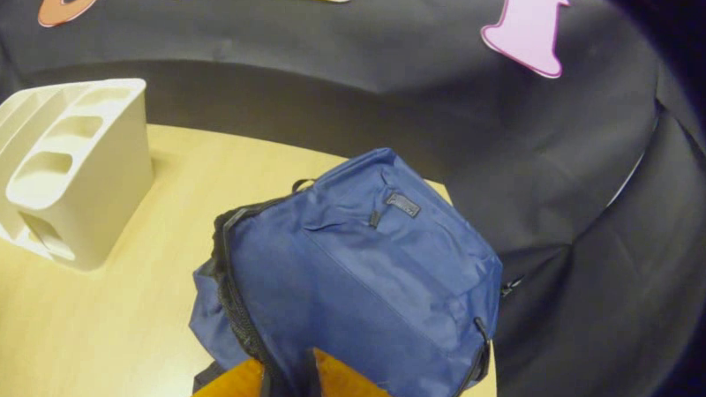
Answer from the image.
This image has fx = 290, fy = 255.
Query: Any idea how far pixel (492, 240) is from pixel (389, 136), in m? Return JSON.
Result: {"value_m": 0.366}
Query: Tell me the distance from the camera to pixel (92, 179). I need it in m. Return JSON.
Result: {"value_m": 0.206}
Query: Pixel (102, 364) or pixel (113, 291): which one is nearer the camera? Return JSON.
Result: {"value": "pixel (102, 364)"}
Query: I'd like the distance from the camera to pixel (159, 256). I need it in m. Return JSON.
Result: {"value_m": 0.296}
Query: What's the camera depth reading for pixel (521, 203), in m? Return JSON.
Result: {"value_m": 0.574}
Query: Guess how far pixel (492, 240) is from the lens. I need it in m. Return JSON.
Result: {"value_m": 0.637}
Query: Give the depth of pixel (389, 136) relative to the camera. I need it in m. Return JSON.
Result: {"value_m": 0.533}
